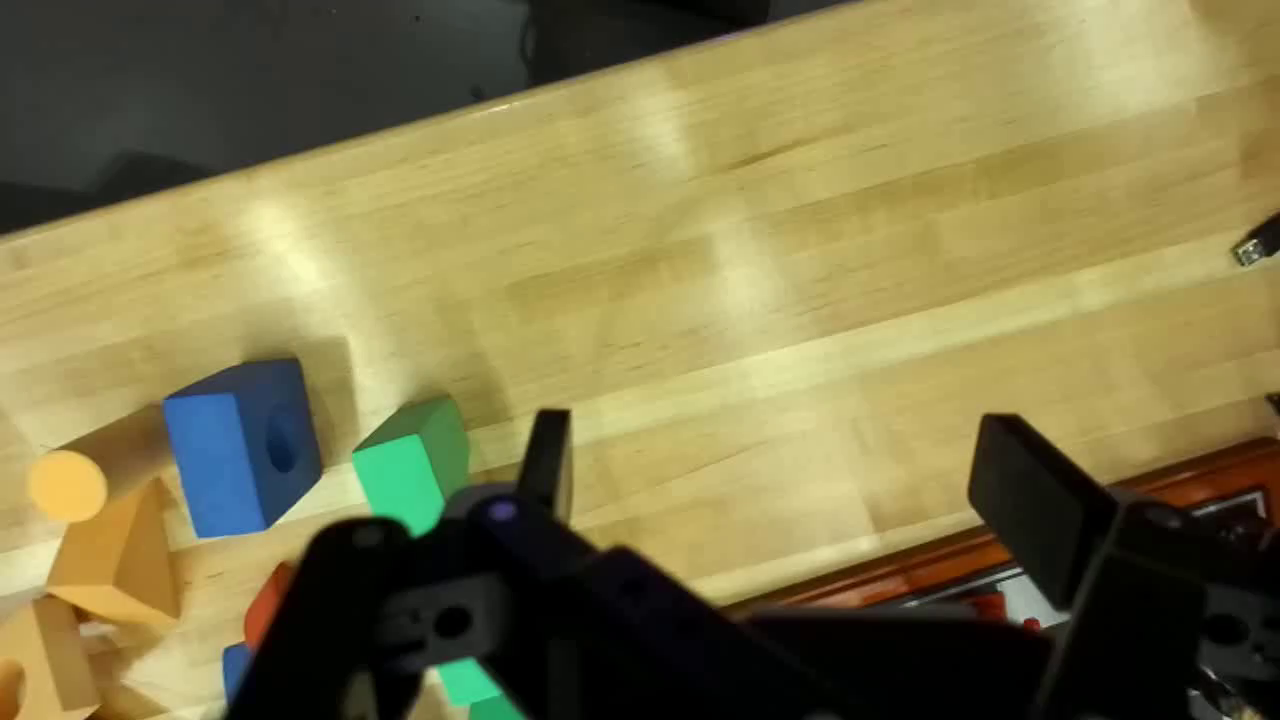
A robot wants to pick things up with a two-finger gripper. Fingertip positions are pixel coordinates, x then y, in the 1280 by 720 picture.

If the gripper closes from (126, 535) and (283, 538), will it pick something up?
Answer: No

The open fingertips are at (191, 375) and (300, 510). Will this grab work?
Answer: Yes

